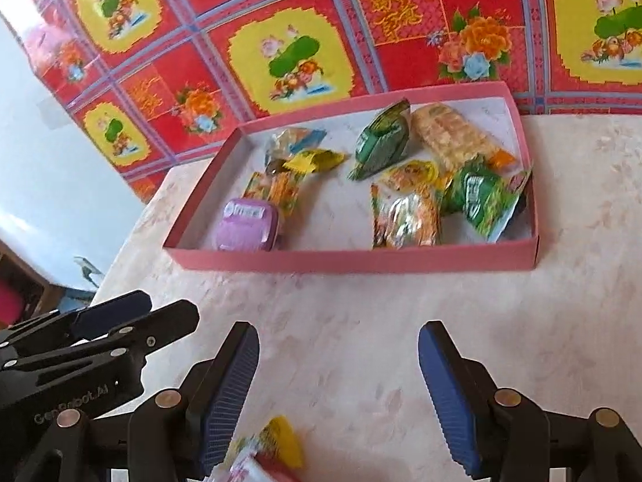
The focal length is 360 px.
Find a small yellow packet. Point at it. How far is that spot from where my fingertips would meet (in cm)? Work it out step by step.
Where the fingertips would meet: pixel (343, 334), depth ~ 12.9 cm
Small yellow packet: pixel (312, 159), depth ~ 29.1 cm
Forward = object depth - fingertip depth = 29.1 - 12.9 = 16.2 cm
Right of the fingertips ~ -2.5 cm
Down from the fingertips ~ -9.9 cm
Total distance = sqrt(forward**2 + right**2 + down**2) = sqrt(16.2**2 + (-2.5)**2 + (-9.9)**2) = 19.1 cm
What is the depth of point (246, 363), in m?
0.104
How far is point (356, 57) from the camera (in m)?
0.287
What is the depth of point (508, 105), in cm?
26.1
